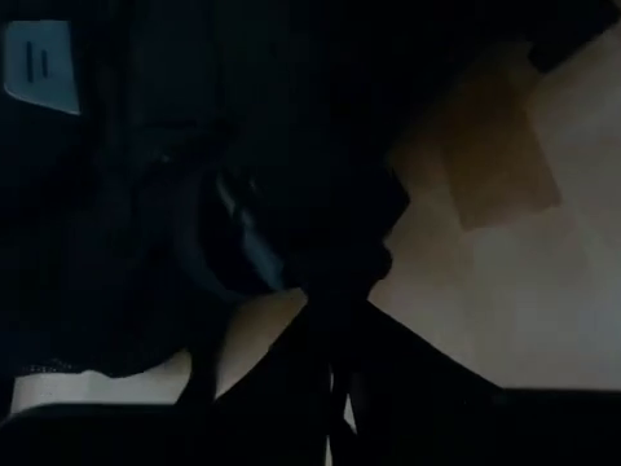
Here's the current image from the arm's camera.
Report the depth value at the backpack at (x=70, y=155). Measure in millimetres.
232 millimetres
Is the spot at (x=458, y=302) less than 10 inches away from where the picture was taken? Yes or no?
yes
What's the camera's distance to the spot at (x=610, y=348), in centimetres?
16.9 centimetres
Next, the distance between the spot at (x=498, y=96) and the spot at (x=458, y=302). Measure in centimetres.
11.0 centimetres
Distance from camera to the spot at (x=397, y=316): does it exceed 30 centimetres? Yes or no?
no
